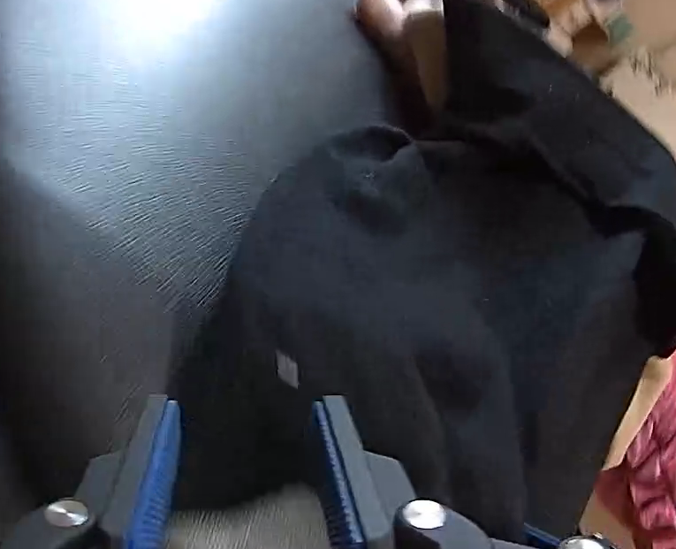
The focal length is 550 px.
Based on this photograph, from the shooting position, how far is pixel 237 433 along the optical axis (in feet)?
0.673

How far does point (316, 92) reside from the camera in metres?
0.383

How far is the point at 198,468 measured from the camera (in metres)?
0.187

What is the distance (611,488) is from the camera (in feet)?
3.581

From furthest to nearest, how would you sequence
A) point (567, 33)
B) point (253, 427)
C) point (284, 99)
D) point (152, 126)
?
1. point (567, 33)
2. point (284, 99)
3. point (152, 126)
4. point (253, 427)

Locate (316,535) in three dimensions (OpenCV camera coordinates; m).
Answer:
(-0.005, 0.108, 0.207)

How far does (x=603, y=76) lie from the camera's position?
2518 mm

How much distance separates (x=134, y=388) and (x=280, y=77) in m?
0.254

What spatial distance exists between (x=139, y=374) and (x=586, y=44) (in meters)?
2.872

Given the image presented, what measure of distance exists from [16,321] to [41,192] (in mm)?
58

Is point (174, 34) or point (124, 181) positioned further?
point (174, 34)

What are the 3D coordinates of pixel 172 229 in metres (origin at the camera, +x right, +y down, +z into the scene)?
(-0.072, -0.020, 0.229)

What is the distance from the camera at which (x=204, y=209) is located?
0.249 meters

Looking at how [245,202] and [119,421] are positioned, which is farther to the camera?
[245,202]

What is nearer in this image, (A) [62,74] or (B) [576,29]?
(A) [62,74]

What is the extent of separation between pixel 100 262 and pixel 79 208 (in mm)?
26

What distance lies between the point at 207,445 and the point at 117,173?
124 mm

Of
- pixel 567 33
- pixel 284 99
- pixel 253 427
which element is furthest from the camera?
pixel 567 33

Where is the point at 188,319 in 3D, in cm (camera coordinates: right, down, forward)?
(-6.0, 1.9, 21.4)

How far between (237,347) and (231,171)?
10.1cm

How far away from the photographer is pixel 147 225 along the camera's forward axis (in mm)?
221

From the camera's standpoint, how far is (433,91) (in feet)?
1.548

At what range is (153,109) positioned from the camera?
25.9 centimetres
